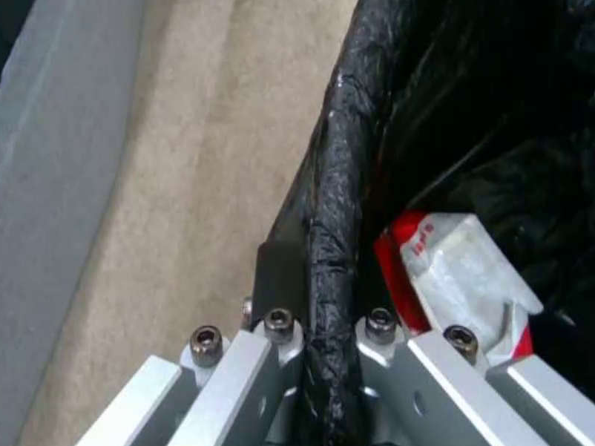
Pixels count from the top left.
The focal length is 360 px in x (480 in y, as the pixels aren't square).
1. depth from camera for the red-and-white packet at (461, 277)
25.5 centimeters
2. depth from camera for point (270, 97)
57.5 centimeters
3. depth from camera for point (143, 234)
50.5 centimeters
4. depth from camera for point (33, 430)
42.3 centimeters
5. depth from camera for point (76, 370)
44.4 centimeters
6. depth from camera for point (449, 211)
27.1 centimeters
